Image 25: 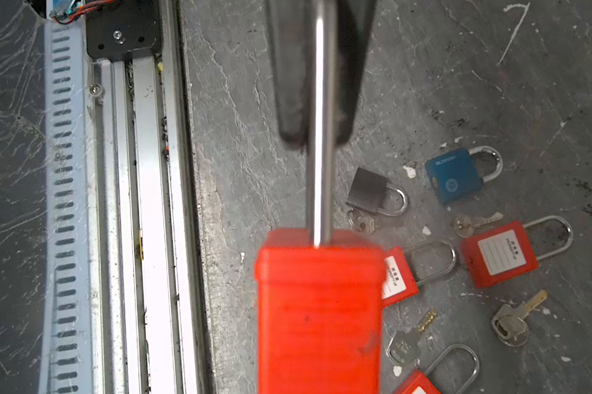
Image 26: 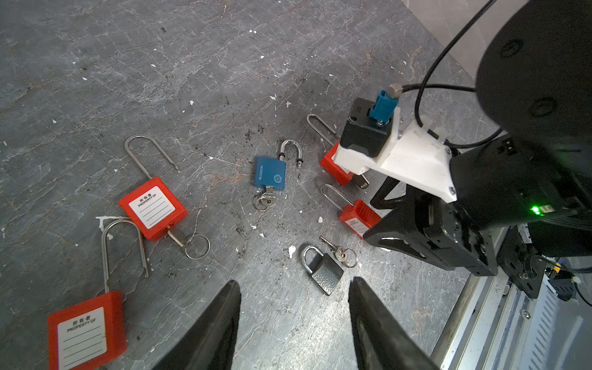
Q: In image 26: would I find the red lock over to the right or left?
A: left
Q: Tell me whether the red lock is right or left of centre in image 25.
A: right
